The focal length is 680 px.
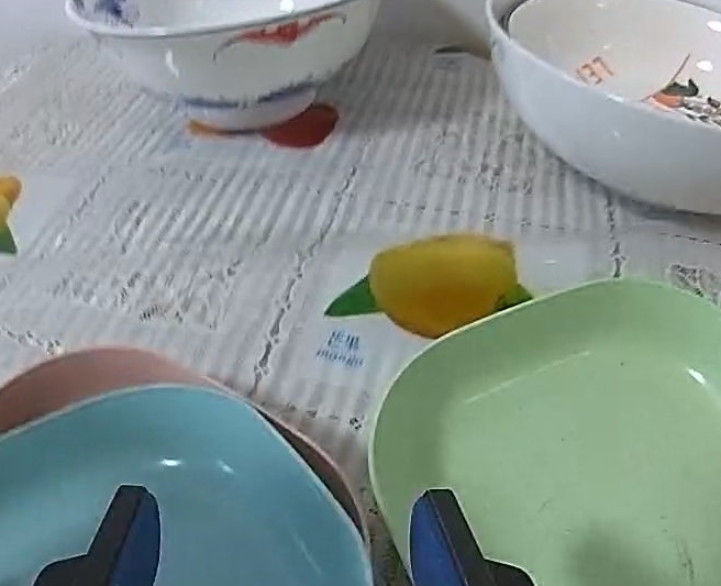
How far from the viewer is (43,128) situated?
14.66 inches

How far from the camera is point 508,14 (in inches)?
12.74

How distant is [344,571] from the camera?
0.528 ft

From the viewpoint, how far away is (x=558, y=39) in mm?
350

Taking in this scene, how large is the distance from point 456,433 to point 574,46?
251mm

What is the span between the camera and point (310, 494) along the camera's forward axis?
17.2cm

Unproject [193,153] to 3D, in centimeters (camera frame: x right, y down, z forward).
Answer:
(-8.5, -7.3, 33.7)

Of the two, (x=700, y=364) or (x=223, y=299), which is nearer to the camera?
(x=700, y=364)

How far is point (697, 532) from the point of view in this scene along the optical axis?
0.610 feet

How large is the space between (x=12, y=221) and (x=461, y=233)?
0.711 ft

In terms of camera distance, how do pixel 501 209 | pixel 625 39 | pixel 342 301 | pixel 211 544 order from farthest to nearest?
pixel 625 39 → pixel 501 209 → pixel 342 301 → pixel 211 544

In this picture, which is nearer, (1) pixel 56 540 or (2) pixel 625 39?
(1) pixel 56 540

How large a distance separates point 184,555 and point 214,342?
0.09 m

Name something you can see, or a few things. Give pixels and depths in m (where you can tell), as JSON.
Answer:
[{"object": "blue-and-white crane bowl", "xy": [236, 12]}, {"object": "green square plate", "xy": [613, 464], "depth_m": 0.206}, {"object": "pink plate", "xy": [75, 388], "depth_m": 0.207}]

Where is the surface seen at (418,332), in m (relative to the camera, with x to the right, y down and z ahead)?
(0.021, 0.014, 0.245)

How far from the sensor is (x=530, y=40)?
1.091 ft

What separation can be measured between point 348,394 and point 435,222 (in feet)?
0.32

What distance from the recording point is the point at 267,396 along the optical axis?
0.755 feet
